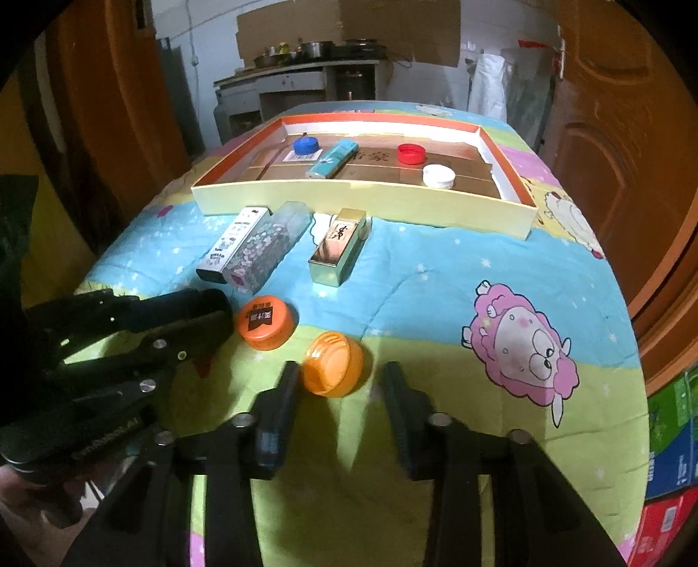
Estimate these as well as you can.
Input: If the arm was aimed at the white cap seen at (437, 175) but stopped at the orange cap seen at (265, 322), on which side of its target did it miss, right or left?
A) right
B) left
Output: B
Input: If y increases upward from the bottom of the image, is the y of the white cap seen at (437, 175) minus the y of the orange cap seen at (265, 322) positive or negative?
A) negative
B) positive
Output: B
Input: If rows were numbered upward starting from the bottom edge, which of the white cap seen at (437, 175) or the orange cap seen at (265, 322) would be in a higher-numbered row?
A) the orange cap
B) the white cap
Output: B
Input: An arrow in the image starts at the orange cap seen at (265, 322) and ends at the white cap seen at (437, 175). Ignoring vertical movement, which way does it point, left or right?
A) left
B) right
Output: B
